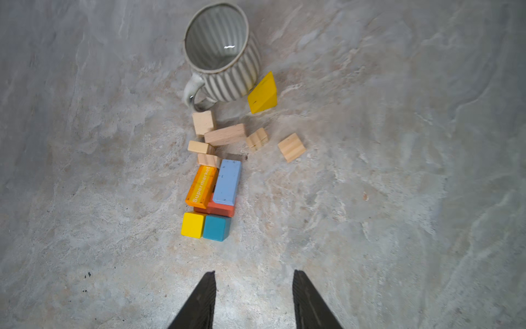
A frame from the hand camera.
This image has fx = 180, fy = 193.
The horizontal and vertical correction to target the plain pale wood block at <291, 146> is 5.7 cm to the right and 0.6 cm up.
The approach-axis offset between the TCP and the yellow block at <263, 95> is 22.4 cm.
Relative to my fingers, the yellow block at <263, 95> is on my right.
The distance from the fingertips to the grey ribbed mug is 28.5 cm.
Seen from the wrist camera, the yellow block at <263, 95> sits off the gripper axis vertically, at 6.7 cm up.
